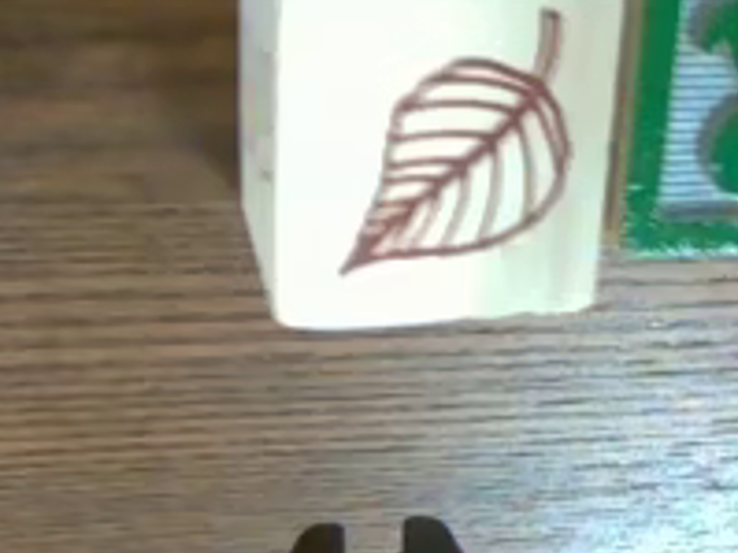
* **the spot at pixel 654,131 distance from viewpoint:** 104 mm.
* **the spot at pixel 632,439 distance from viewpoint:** 155 mm.
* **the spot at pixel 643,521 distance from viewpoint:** 161 mm.
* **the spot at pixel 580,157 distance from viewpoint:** 103 mm.
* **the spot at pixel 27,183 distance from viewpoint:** 127 mm.
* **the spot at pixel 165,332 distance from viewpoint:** 137 mm.
